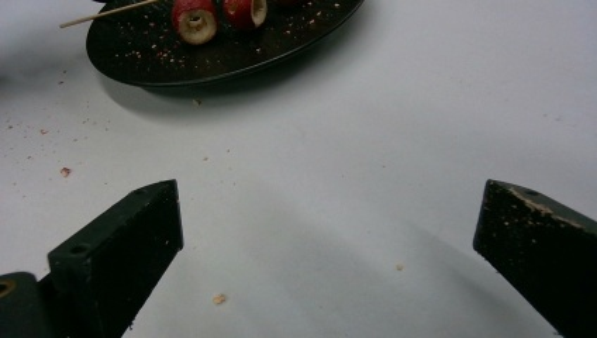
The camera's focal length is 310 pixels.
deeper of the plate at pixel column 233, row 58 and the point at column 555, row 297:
the plate at pixel column 233, row 58
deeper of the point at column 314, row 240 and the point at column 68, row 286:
the point at column 314, row 240
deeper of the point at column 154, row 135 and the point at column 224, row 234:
the point at column 154, row 135
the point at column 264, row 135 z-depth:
16.2 cm
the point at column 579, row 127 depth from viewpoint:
13.4 cm
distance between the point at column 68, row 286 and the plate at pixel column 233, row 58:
15.3 cm
